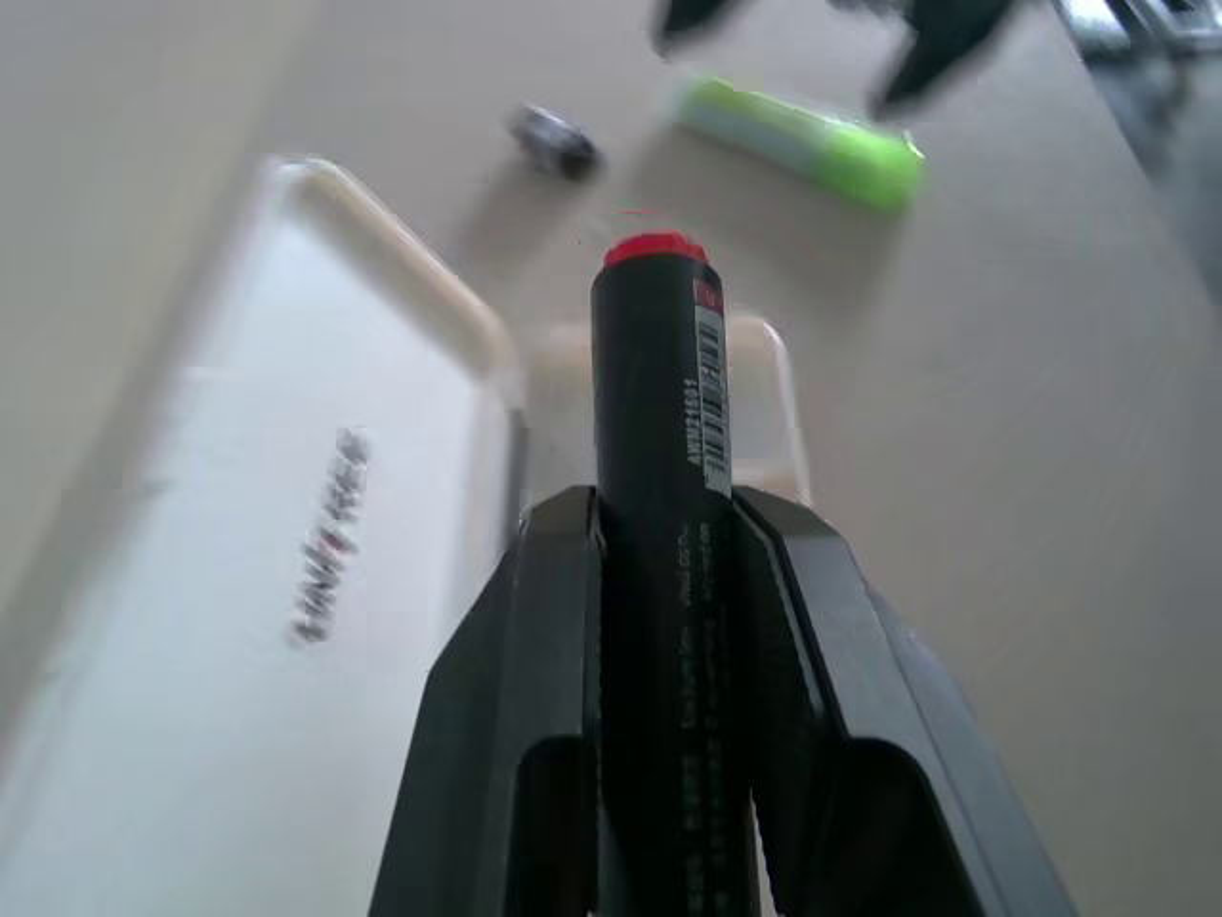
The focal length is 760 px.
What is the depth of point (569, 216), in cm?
33.7
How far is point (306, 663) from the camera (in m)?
0.162
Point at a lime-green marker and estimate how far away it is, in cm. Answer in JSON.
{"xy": [867, 163], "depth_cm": 31.1}
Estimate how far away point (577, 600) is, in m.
0.067
